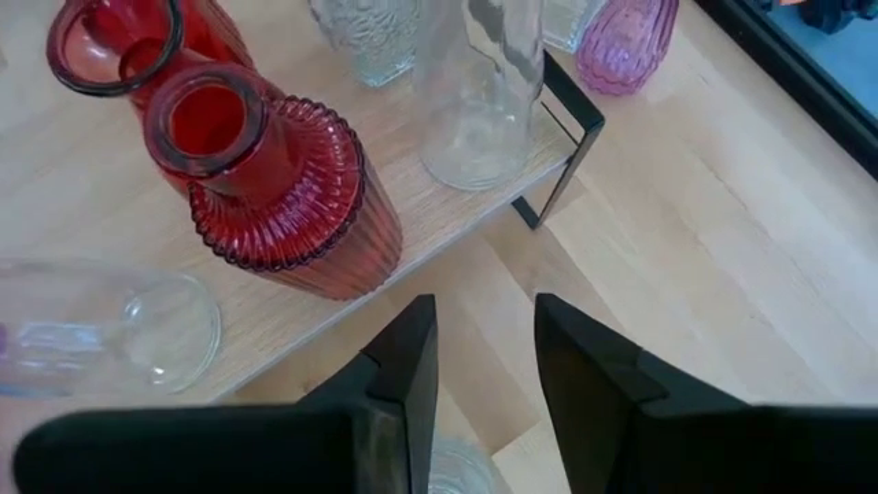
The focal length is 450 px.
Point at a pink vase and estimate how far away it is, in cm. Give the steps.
Pixel: (626, 39)
Opposite edges: (586, 32), (665, 53)
Size in pixels = sqrt((665 - 586)^2 + (53 - 32)^2) = 82 px
Physical size: about 6.6 cm
Distance = focal length * physical size / size in pixels = 450 * 6.6 / 82 = 36.2 cm
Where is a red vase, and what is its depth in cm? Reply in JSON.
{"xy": [294, 214], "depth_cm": 12.4}
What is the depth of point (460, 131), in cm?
22.9
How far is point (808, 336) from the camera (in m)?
0.340
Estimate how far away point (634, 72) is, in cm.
37.0
